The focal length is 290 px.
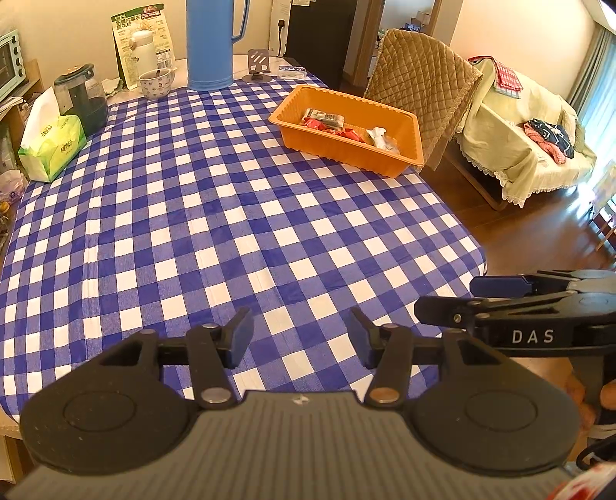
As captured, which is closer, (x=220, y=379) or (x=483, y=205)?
(x=220, y=379)

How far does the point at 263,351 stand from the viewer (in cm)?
29.0

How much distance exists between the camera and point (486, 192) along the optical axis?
176.1 centimetres

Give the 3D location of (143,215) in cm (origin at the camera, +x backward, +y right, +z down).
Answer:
(-38.3, -23.4, -4.2)

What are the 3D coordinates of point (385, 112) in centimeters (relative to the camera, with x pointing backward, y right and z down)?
(-57.0, 18.9, -29.0)

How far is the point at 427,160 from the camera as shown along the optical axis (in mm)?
944

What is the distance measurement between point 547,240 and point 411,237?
86.96 inches

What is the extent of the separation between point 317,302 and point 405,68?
0.967m

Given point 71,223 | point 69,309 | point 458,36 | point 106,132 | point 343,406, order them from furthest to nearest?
point 458,36 > point 106,132 > point 71,223 > point 69,309 > point 343,406

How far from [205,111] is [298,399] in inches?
26.02

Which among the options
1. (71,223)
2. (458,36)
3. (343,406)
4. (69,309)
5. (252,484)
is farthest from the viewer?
(458,36)

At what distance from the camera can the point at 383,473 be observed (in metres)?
0.037

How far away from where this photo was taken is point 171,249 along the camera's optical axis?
0.354m

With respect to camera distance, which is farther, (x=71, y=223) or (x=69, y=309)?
(x=71, y=223)

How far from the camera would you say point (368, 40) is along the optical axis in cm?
236.9

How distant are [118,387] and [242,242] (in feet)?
1.058

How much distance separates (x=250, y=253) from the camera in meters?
0.364

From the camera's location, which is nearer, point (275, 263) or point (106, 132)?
point (275, 263)

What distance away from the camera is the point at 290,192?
44.5cm

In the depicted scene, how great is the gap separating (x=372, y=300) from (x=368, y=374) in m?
0.095

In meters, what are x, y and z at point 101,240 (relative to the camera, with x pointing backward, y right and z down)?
(-0.345, -0.287, -0.004)

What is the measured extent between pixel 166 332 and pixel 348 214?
30.1 centimetres

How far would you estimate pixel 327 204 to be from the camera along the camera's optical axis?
0.438 meters
